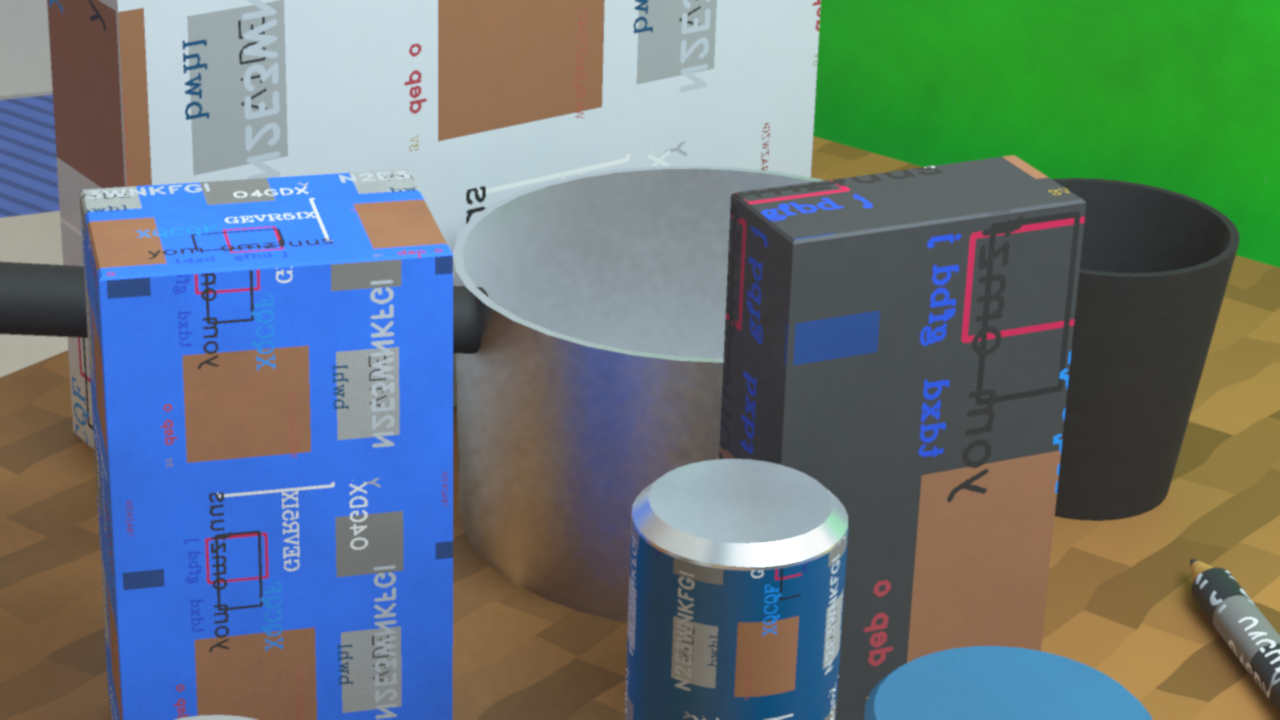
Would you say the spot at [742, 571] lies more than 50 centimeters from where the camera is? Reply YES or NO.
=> YES.
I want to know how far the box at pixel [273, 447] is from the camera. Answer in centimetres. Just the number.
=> 75.1
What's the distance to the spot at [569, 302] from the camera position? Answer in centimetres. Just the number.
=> 100.9
